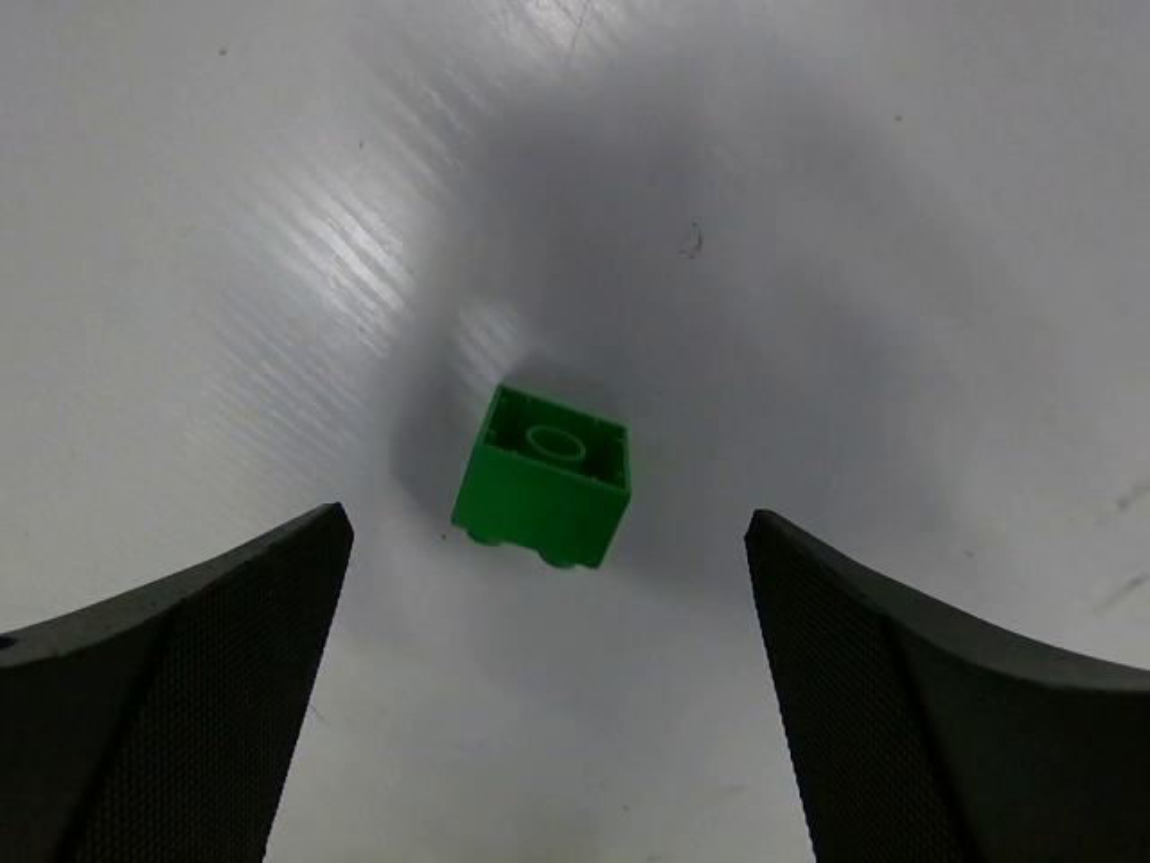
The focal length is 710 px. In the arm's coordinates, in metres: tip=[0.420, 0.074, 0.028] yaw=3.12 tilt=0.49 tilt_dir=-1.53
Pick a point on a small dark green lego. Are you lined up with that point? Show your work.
Small dark green lego: pixel (545, 489)
Where the gripper would land: (544, 519)
Gap right in the image ~ 0.001 m
Gap up in the image ~ 0.013 m
Image right, in the arm's axes = (cos(yaw), sin(yaw)) = (cos(3.12), sin(3.12)) = (-1.000, 0.022)
Image up, in the arm's axes = (-sin(yaw), cos(yaw)) = (-0.022, -1.000)
Move = gap right * image right + gap up * image up = 0.001 * (-1.000, 0.022) + 0.013 * (-0.022, -1.000) = (-0.001, -0.013) m
New position = tip + move = (0.420, 0.074) + (-0.001, -0.013) = (0.419, 0.061) m
Distance to move = sqrt((-0.001)**2 + (-0.013)**2) = 0.013 m
Lined up (within 0.02 m)? 0.013 < 0.02, so yes
